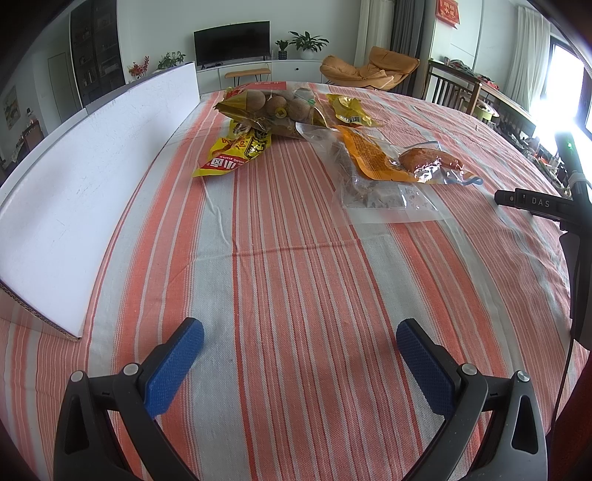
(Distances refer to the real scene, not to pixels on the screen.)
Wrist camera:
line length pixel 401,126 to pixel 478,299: 29 centimeters
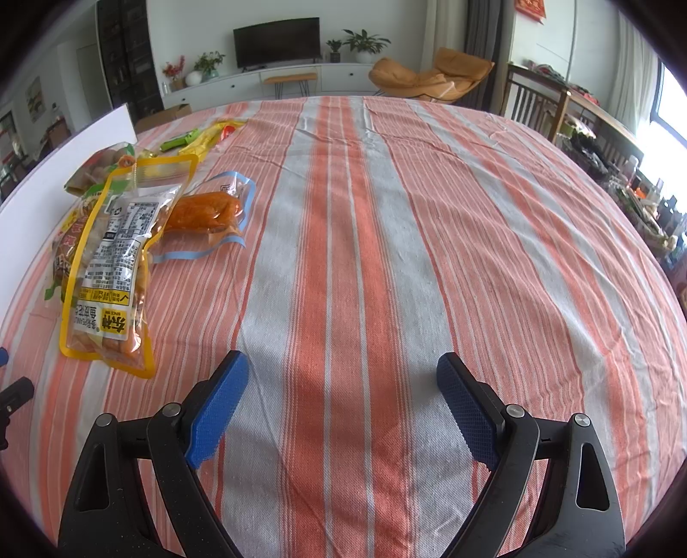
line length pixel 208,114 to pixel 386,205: 45 centimeters
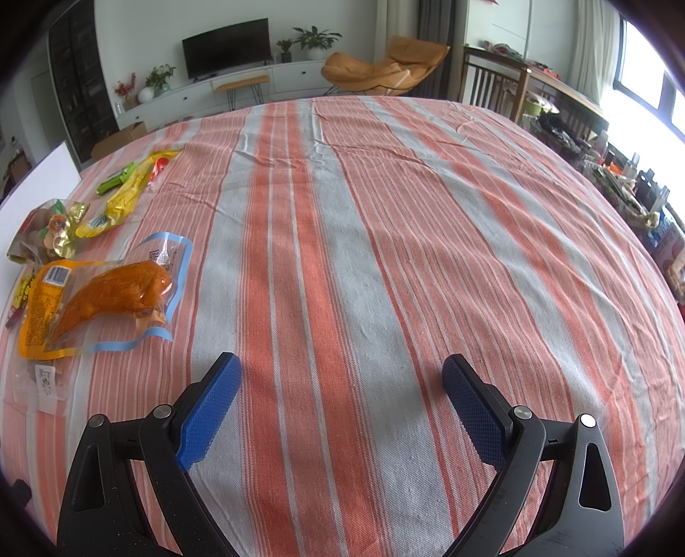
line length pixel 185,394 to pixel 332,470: 6 centimeters
